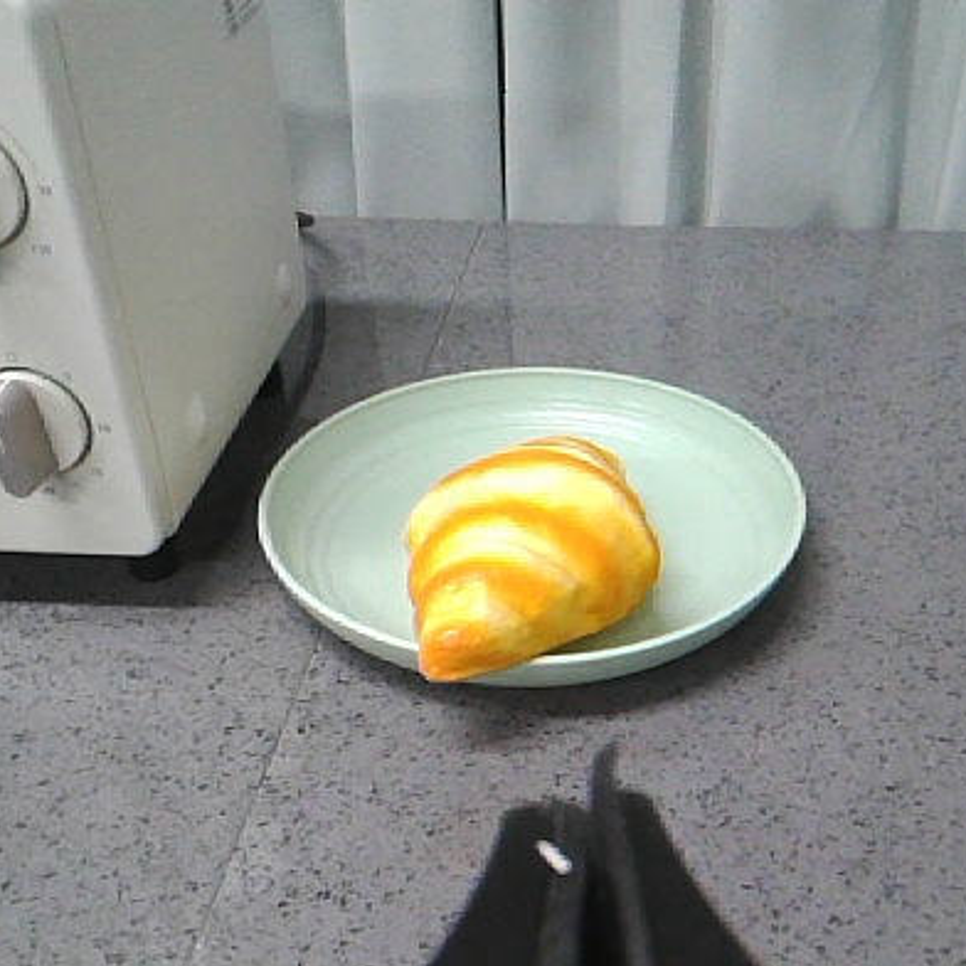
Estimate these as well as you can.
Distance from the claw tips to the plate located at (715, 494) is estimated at 36 centimeters.
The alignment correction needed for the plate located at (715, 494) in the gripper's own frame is 6 centimeters to the right and 7 centimeters down.
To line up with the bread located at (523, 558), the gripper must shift left.
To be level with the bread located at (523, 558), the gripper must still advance 24 centimeters.
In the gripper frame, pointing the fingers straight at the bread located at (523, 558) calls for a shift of 2 centimeters to the left and 5 centimeters down.
